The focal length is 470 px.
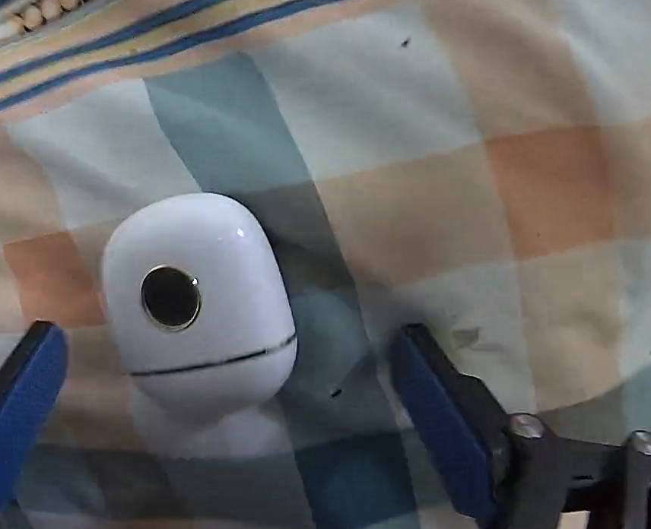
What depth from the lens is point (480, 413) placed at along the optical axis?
84 mm

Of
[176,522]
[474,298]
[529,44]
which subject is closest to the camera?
[529,44]

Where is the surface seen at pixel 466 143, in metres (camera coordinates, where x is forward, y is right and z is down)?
(0.102, 0.033, -0.026)

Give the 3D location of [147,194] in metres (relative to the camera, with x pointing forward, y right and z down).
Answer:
(0.110, -0.044, -0.017)

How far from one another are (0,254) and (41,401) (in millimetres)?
54

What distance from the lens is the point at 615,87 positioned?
0.300ft

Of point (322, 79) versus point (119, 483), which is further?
point (119, 483)

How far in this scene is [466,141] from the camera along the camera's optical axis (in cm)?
10.2

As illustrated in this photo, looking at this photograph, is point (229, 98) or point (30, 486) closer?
point (229, 98)

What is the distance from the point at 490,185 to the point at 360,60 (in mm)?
42

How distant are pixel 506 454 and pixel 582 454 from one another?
0.053ft

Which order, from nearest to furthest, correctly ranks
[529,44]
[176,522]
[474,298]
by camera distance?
[529,44] < [474,298] < [176,522]

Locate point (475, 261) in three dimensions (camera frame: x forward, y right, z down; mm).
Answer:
(110, 37, 0)

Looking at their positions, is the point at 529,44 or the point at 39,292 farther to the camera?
the point at 39,292

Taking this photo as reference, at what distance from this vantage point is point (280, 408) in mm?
121

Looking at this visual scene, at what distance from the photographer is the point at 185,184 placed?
10.9 cm

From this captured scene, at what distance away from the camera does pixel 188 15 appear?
98 mm

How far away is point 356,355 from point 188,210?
0.054 m

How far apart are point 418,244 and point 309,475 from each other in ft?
0.231

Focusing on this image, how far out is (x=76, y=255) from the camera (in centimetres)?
11.7

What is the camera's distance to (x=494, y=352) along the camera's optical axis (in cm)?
11.5

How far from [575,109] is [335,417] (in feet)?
0.317

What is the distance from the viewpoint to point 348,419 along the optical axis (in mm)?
120
